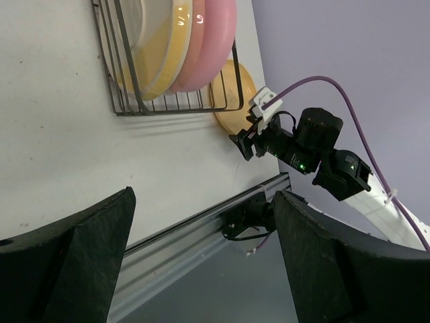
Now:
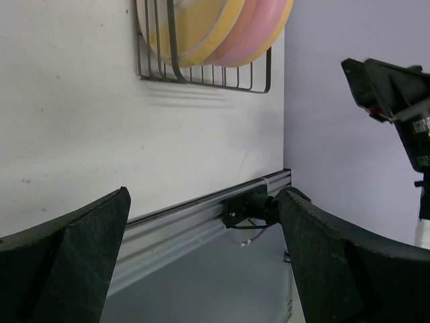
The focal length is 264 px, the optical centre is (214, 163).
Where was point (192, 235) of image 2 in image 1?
[194, 252]
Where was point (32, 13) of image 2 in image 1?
[11, 77]
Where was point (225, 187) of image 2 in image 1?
[221, 201]
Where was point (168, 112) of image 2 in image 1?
[151, 139]
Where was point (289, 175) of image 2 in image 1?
[288, 178]
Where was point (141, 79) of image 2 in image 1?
[117, 115]
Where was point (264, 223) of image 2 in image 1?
[265, 230]
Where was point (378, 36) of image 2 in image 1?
[345, 33]
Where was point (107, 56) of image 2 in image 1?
[84, 101]
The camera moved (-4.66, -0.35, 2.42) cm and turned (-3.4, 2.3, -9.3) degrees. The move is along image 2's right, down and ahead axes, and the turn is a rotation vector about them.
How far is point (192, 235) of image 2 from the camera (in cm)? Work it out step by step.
Same point in image 1: (194, 252)
Lens distortion: small
Without the rotation = (194, 252) rotated by (3.4, -2.3, 9.3) degrees = (171, 230)
Shift in x = 171 - 192 = -21 px
Pixels from centre = 171 - 214 = -43 px
Depth = (focal length * move right - pixels from centre * move ahead) / shift = (264 * (-4.66) - (-43) * 2.42) / (-21) = (-1230.24 - (-104.06)) / (-21) = -1126.18 / (-21) = 53.6 cm
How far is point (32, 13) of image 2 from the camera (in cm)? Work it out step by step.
Same point in image 1: (11, 77)
Lens distortion: small
Without the rotation = (11, 77) rotated by (3.4, -2.3, 9.3) degrees = (7, 22)
Shift in x = 7 - 32 = -25 px
Pixels from centre = 7 - 214 = -207 px
Depth = (focal length * move right - pixels from centre * move ahead) / shift = (264 * (-4.66) - (-207) * 2.42) / (-25) = (-1230.24 - (-500.94)) / (-25) = -729.3 / (-25) = 29.2 cm
